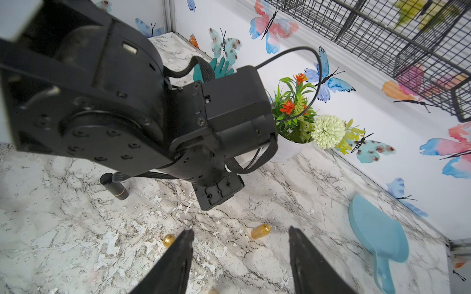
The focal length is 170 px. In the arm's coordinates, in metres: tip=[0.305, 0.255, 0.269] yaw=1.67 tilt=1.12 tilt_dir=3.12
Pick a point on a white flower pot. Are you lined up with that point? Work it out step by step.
White flower pot: at (288, 149)
Spot straight below the gripper: (202, 264)
Offset right in the image ≈ 0.158 m
Offset up in the image ≈ 0.200 m
Image right, in the arm's axes = (cos(yaw), sin(yaw)) = (cos(1.67), sin(1.67)) = (-0.099, 0.995)
Image up, in the arm's axes = (-sin(yaw), cos(yaw)) = (-0.995, -0.099)
Move = offset right × image right + offset up × image up = 0.158 × (-0.099, 0.995) + 0.200 × (-0.995, -0.099) = (-0.215, 0.137) m
Goal = tip + move = (0.305, 0.255) + (-0.215, 0.137) = (0.090, 0.392) m
Length of the move = √((-0.215)² + 0.137²) = 0.255 m
Lined up (within 0.02 m)? 0.255 ≥ 0.02, so no
